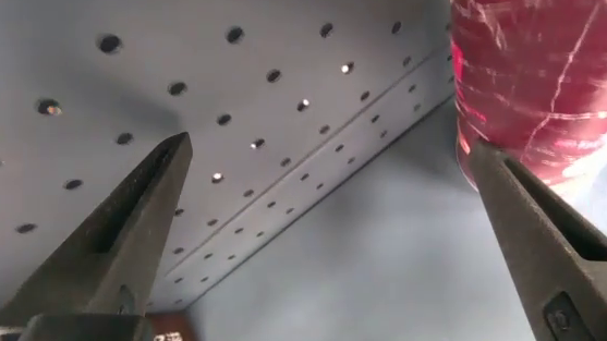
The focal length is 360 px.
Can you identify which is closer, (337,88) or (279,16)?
(279,16)

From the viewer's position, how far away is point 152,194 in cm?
9.4

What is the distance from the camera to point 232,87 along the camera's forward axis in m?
0.124

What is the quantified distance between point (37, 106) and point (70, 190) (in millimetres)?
37

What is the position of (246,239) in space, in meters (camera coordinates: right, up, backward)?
(-0.035, -0.042, -0.219)

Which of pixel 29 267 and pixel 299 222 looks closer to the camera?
pixel 29 267

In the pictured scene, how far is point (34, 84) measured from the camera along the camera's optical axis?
8.9 cm

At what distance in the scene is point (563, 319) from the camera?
80 millimetres

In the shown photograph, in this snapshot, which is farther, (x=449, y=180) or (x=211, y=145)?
(x=449, y=180)

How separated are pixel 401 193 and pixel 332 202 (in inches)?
1.69

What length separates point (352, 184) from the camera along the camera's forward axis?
22.5 centimetres

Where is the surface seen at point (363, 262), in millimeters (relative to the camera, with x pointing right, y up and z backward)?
(35, -54, -209)

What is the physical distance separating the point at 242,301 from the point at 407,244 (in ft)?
0.370

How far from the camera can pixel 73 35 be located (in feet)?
0.278

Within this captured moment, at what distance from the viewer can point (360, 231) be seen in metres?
0.215

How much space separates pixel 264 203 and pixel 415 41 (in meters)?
0.111

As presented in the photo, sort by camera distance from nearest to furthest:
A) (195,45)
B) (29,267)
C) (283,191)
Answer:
(195,45) < (29,267) < (283,191)

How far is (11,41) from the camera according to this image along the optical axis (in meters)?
0.079

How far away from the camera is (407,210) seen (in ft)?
0.680

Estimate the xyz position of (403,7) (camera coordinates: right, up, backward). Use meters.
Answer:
(0.039, 0.063, -0.137)

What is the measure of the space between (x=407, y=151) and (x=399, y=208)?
3.5 centimetres

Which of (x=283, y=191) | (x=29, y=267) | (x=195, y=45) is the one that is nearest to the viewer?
(x=195, y=45)

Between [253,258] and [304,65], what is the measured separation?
0.150 metres
